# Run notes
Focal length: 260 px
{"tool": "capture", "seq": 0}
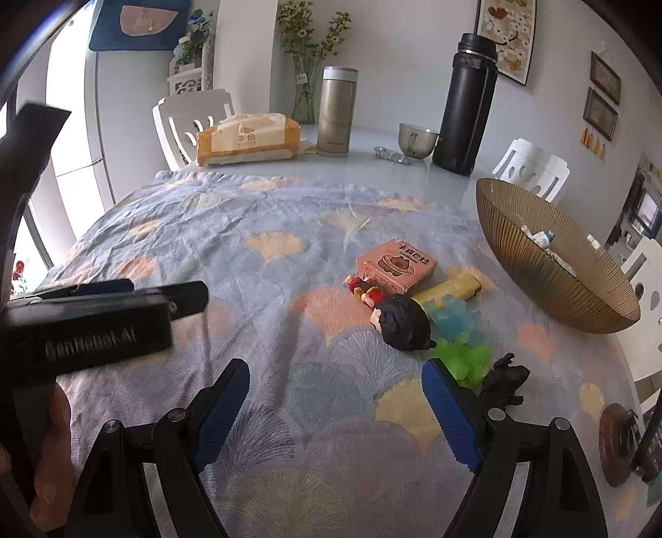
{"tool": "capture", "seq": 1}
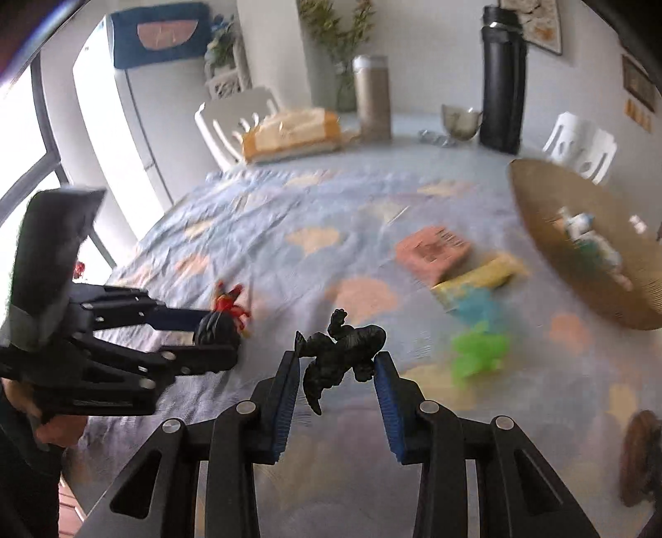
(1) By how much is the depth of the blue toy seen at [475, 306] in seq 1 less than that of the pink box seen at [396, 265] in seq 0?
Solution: 3.6 cm.
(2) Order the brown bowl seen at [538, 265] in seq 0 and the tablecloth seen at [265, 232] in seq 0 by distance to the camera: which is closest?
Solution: The brown bowl.
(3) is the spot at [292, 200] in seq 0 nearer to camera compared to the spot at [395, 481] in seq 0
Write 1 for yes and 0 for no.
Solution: 0
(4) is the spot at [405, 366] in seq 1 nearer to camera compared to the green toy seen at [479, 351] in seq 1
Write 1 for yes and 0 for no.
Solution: 0
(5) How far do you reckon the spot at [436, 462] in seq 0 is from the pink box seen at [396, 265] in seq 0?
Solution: 14.1 cm.
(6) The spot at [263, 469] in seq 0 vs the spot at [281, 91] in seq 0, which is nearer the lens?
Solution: The spot at [263, 469] in seq 0.
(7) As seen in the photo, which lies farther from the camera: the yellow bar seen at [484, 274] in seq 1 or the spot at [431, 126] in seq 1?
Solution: The spot at [431, 126] in seq 1.
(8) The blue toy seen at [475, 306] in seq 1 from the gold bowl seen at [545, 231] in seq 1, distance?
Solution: 9.0 cm.
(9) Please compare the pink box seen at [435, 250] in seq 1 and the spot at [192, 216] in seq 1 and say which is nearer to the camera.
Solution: The pink box seen at [435, 250] in seq 1.
